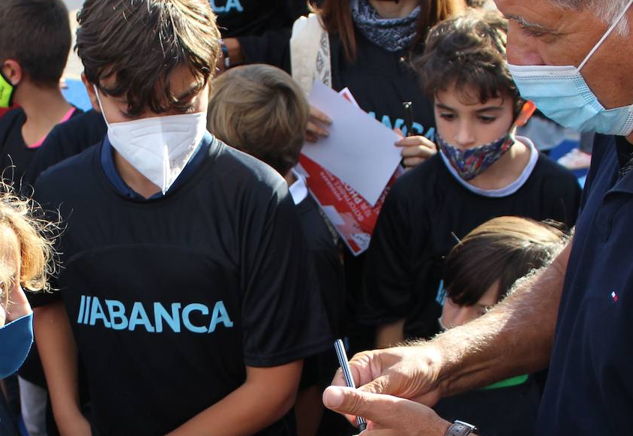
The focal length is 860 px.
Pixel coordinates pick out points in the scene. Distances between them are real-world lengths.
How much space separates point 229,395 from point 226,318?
0.22 metres

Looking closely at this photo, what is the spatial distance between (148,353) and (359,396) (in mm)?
890

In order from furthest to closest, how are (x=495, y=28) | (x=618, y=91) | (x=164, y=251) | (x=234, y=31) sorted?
1. (x=234, y=31)
2. (x=495, y=28)
3. (x=164, y=251)
4. (x=618, y=91)

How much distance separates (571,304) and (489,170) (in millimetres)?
1312

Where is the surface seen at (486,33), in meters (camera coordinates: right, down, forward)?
(0.59, -0.63, 2.99)

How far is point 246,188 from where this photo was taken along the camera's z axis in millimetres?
2292

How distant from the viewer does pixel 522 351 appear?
2081 millimetres

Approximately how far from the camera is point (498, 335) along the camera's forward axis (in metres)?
2.06

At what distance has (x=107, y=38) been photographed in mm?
2276

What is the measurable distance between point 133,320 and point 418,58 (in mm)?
1429

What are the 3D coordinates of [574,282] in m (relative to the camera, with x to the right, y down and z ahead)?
(0.52, 0.13, 1.72)

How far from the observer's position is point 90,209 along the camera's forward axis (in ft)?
7.74

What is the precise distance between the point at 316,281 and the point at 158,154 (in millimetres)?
544

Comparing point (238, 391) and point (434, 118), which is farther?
point (434, 118)

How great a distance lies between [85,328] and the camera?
2387mm

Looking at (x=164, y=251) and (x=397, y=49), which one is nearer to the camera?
(x=164, y=251)

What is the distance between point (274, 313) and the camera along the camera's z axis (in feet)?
7.44

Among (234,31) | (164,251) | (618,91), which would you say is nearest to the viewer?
(618,91)

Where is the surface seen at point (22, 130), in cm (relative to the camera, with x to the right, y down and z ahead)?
(-122, -36, 366)

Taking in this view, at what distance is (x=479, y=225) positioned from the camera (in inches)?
115

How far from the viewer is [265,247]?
7.45 ft

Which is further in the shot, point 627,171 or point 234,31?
point 234,31

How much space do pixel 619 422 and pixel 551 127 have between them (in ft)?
9.91
